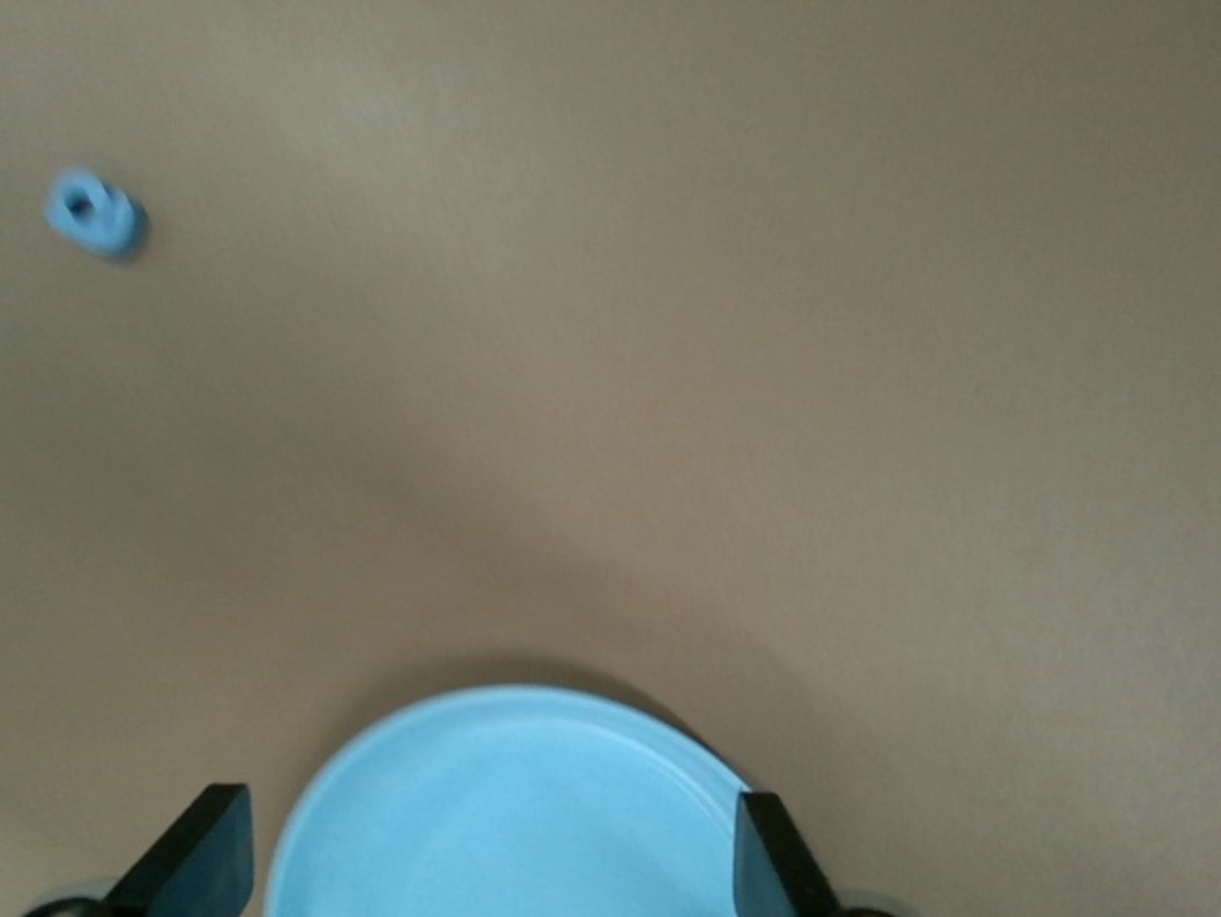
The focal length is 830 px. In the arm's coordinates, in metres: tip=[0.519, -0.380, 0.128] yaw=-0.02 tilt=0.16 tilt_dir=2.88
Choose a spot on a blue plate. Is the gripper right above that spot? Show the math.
Blue plate: pixel (513, 852)
Where the gripper would land: (566, 691)
Offset right in the picture ≈ -0.024 m
Offset up in the picture ≈ -0.066 m
Picture right, in the arm's axes = (cos(yaw), sin(yaw)) = (cos(-0.02), sin(-0.02)) = (1.000, -0.020)
Picture up, in the arm's axes = (-sin(yaw), cos(yaw)) = (0.020, 1.000)
Move = offset right * picture right + offset up * picture up = -0.024 * (1.000, -0.020) + (-0.066) * (0.020, 1.000) = (-0.025, -0.066) m
Target = tip + move = (0.519, -0.380) + (-0.025, -0.066) = (0.494, -0.446) m
Length of the move = sqrt((-0.025)^2 + (-0.066)^2) = 0.071 m
Lined up (within 0.02 m)? 0.071 >= 0.02, so no
